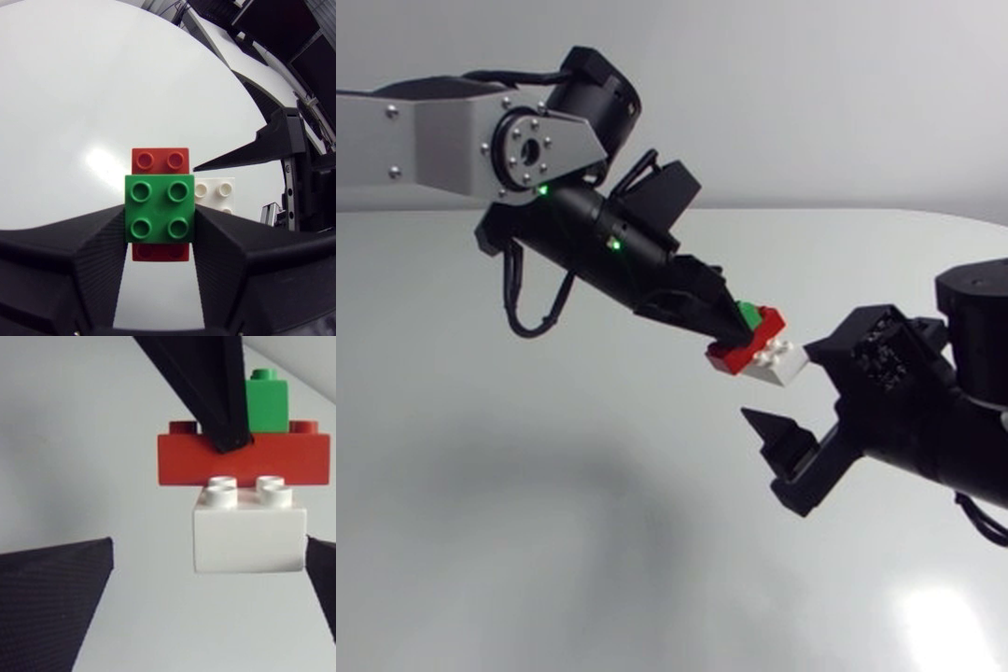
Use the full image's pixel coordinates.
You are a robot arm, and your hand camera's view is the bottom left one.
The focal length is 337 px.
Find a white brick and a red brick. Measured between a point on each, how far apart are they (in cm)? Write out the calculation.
White brick: at (252, 528), depth ≈ 9.3 cm
Red brick: at (242, 456), depth ≈ 12.0 cm
Offset in the image plane ≈ 2.1 cm
Depth offset = 12.0 − 9.3 = 2.7 cm
Straight-line distance = √(offset in the image plane² + depth offset²) = √(2.1² + 2.7²) = 3.4 cm
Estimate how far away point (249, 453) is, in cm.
11.9
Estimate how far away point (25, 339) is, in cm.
51.3
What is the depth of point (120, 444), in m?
0.389
